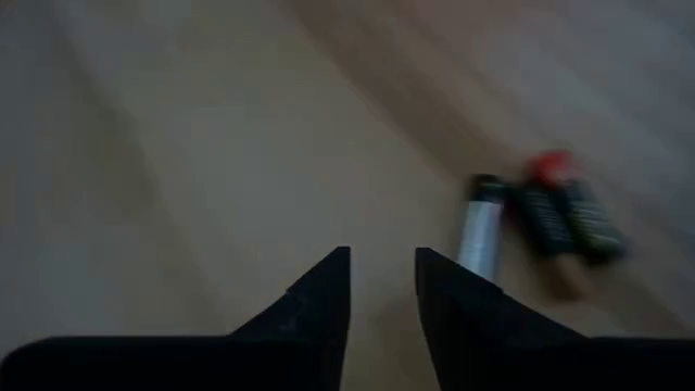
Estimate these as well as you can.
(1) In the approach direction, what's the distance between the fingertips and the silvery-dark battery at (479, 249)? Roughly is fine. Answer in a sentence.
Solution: Projected onto the approach axis, the distance from the fingertips to the silvery-dark battery at (479, 249) comes to 1 in.
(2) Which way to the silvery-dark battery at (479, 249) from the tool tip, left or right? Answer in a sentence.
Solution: Aligning the TCP with the silvery-dark battery at (479, 249) requires a shift to the right.
